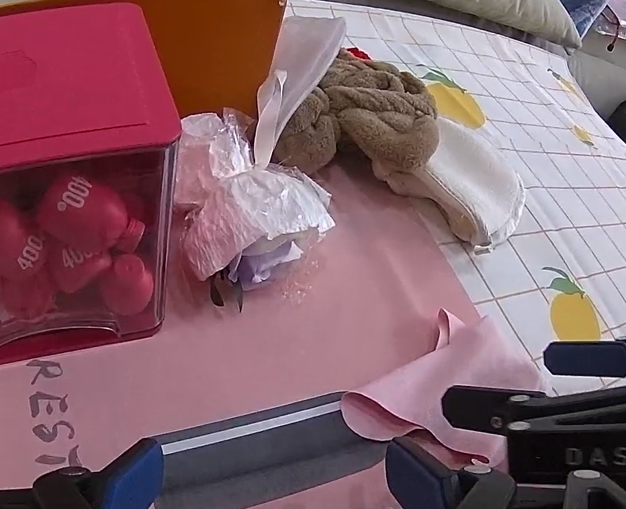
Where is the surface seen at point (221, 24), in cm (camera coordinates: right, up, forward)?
(-4.7, 12.7, 25.0)

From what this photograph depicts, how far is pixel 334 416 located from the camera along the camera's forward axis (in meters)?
0.229

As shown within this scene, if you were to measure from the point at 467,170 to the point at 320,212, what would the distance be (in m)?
0.191

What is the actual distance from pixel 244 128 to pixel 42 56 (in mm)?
131

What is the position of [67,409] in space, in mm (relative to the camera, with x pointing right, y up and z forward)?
(-109, -66, 195)

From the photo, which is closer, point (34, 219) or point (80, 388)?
point (34, 219)

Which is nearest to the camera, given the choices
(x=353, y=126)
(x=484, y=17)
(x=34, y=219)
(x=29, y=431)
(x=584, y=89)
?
(x=34, y=219)

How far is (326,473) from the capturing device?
20.9 cm

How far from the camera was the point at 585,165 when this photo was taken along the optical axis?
0.494 meters

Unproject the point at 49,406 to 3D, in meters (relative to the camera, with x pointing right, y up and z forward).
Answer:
(-0.117, -0.065, 0.193)

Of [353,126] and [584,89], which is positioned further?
[584,89]

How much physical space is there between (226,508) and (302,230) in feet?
0.427

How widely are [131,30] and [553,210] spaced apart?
36.5 centimetres

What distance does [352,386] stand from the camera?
24.3 cm

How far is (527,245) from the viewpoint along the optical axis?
0.364 metres

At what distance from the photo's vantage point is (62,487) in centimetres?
8.1

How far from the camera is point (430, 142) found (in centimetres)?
31.9

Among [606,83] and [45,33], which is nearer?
[45,33]

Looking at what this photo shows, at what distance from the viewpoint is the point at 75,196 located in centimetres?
16.0

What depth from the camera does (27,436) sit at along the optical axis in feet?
0.595

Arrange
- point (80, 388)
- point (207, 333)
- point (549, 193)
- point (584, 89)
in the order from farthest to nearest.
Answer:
1. point (584, 89)
2. point (549, 193)
3. point (207, 333)
4. point (80, 388)

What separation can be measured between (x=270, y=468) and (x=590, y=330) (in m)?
0.258

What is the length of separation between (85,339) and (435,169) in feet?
0.845
